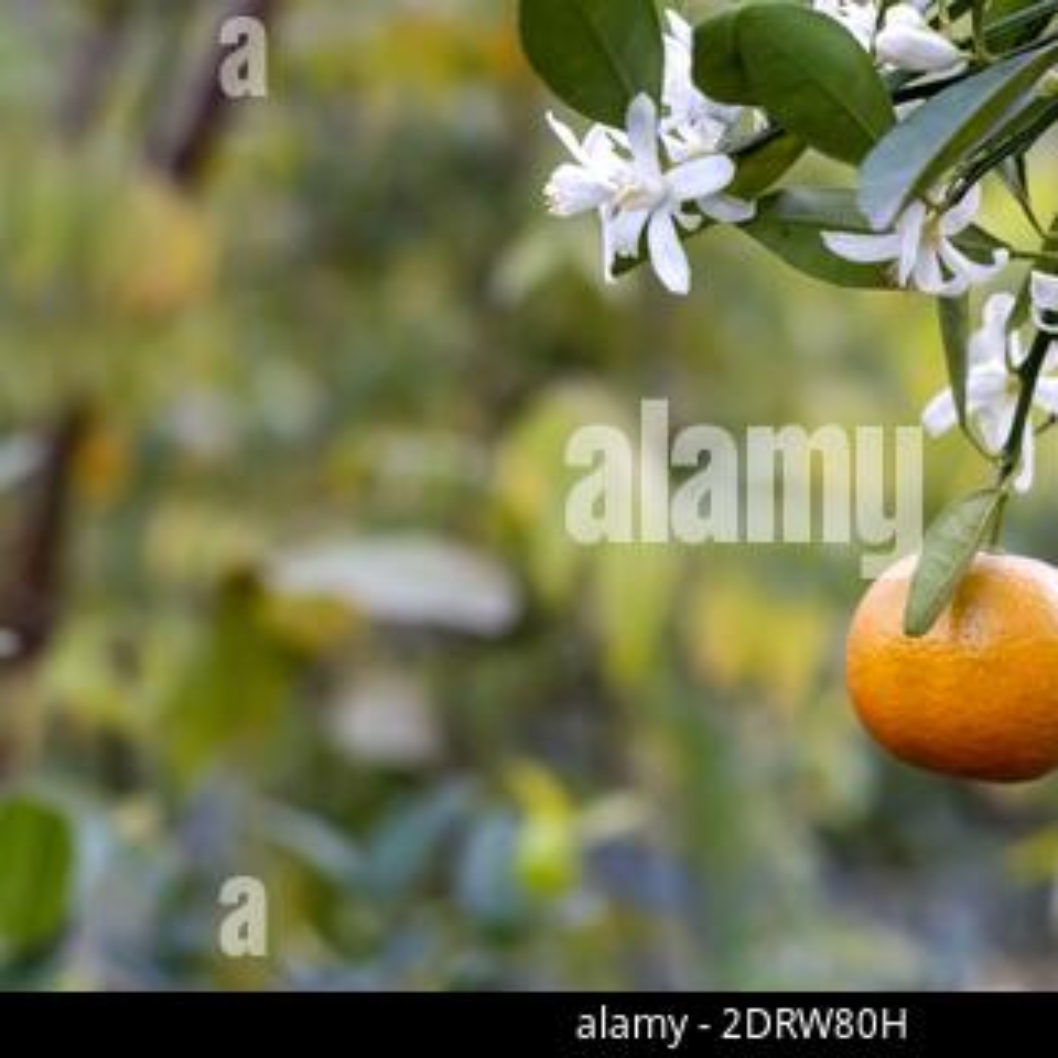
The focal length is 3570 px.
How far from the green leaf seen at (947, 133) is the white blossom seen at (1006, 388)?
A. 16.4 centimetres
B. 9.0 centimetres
B. 9.0 centimetres
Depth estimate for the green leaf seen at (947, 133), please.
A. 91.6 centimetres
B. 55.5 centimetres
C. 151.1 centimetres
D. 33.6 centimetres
B. 55.5 centimetres
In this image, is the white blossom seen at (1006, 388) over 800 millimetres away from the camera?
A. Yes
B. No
B. No
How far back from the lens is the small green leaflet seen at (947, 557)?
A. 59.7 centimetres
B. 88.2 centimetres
A. 59.7 centimetres
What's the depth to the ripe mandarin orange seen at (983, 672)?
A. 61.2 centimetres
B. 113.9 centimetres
A. 61.2 centimetres
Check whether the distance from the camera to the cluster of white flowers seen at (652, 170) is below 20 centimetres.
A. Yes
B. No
B. No
